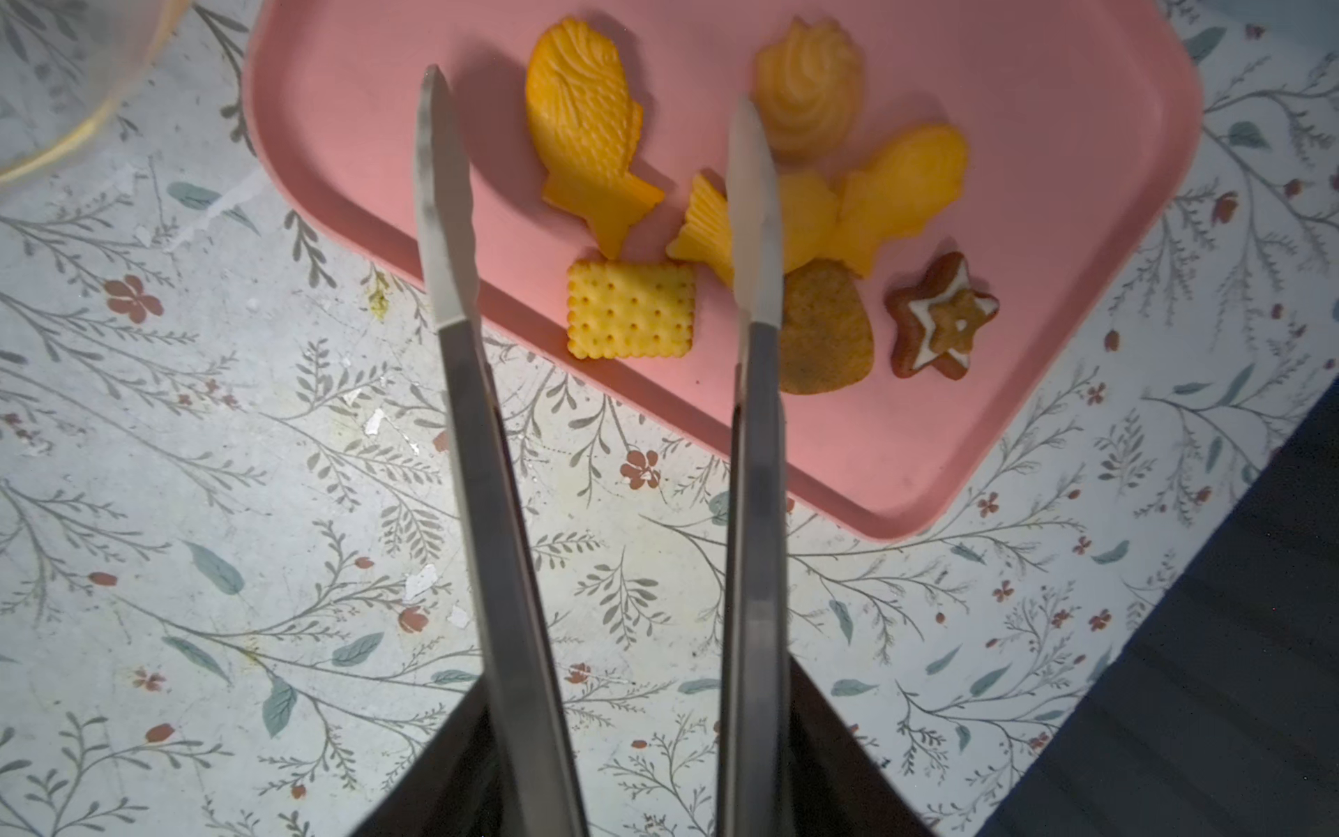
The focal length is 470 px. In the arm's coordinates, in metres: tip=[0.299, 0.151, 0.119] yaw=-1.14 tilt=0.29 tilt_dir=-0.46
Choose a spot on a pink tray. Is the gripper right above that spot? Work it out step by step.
Pink tray: at (1067, 82)
Going straight down, the gripper lands at: (593, 465)
Offset right in the image ≈ 0.194 m
Offset up in the image ≈ 0.141 m
Image right, in the arm's axes = (cos(yaw), sin(yaw)) = (cos(-1.14), sin(-1.14)) = (0.418, -0.909)
Image up, in the arm's axes = (-sin(yaw), cos(yaw)) = (0.909, 0.418)
Move = offset right × image right + offset up × image up = 0.194 × (0.418, -0.909) + 0.141 × (0.909, 0.418) = (0.209, -0.117) m
New position = tip + move = (0.299, 0.151) + (0.209, -0.117) = (0.508, 0.034) m
Distance to move = √(0.209² + (-0.117)²) = 0.240 m
Lined up (within 0.02 m)? 0.240 ≥ 0.02, so no
